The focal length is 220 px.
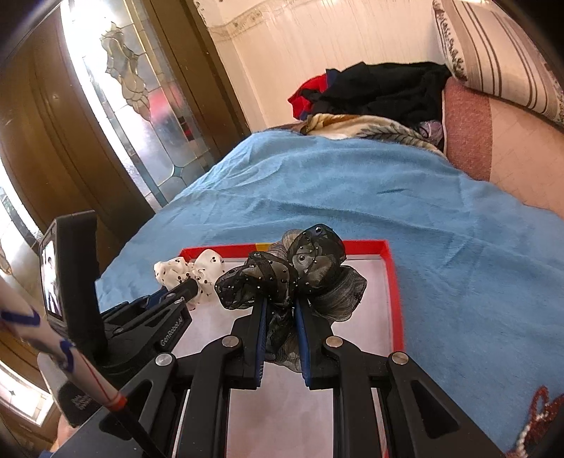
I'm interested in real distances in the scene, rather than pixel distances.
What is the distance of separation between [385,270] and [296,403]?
0.512ft

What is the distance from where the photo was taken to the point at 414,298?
180 mm

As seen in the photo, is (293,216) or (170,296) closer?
(170,296)

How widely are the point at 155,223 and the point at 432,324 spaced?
53.3 cm

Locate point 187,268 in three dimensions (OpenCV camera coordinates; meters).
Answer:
(-0.098, 0.028, 0.216)

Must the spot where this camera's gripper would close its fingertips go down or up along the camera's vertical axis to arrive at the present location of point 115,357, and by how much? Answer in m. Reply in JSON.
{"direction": "down", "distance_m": 0.024}

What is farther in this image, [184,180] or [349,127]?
[184,180]

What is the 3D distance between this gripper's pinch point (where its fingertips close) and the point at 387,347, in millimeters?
110

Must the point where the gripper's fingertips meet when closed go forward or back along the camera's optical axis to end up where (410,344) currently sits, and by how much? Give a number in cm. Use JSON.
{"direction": "forward", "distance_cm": 2.3}

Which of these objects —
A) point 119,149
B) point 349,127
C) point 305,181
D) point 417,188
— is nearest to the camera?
point 417,188

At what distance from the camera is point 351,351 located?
6.8cm

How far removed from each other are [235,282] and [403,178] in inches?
12.62

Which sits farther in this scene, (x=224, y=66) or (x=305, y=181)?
(x=224, y=66)

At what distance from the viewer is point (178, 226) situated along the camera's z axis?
397mm

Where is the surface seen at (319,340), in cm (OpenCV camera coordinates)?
(1.6, 3.7, 7.6)

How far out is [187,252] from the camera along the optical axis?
0.293 m

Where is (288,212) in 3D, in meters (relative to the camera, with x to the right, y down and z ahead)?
(0.014, -0.047, 0.324)

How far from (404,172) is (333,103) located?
0.319m

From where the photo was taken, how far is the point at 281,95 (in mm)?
798

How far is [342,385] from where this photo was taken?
0.173ft

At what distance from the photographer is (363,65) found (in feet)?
1.372

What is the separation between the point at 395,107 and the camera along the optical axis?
373mm

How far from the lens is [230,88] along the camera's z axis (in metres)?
0.798

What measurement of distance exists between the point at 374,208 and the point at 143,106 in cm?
86.1

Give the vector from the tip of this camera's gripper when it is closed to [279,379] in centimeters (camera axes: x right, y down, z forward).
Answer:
(-0.1, 8.3, 3.4)

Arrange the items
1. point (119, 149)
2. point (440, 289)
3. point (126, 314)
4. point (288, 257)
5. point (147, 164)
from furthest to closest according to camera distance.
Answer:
point (147, 164), point (119, 149), point (440, 289), point (126, 314), point (288, 257)

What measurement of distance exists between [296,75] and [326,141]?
1.694 ft
